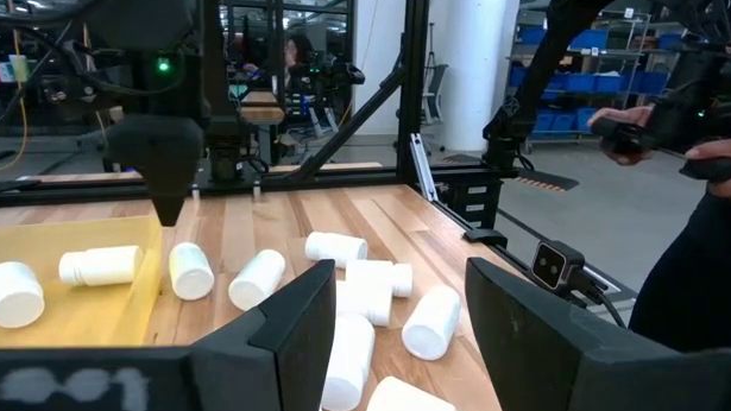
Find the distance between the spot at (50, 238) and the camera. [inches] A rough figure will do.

About 16 in.

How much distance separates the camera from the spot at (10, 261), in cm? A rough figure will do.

About 41 cm.

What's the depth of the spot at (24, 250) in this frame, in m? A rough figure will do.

About 0.41 m.

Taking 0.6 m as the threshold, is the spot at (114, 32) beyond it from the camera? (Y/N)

N.

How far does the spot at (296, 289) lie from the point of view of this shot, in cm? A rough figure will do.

About 8 cm.

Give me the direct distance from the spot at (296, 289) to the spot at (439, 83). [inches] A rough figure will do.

About 151 in.

